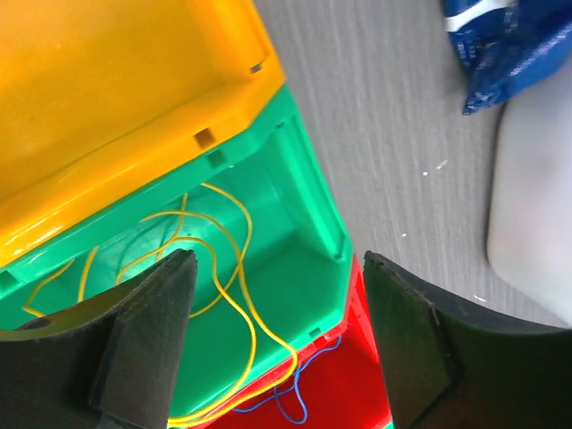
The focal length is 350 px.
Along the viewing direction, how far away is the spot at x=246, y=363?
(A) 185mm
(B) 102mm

A

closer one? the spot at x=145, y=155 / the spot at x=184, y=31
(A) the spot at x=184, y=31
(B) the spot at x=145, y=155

B

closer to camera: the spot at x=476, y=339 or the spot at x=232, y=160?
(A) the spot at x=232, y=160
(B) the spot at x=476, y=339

B

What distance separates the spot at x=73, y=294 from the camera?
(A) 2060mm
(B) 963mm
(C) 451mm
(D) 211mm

D

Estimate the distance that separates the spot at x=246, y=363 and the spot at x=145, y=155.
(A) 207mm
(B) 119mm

B

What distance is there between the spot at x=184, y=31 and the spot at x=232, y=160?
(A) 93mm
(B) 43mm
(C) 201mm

A

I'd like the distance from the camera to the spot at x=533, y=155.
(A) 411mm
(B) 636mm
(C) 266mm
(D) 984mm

C

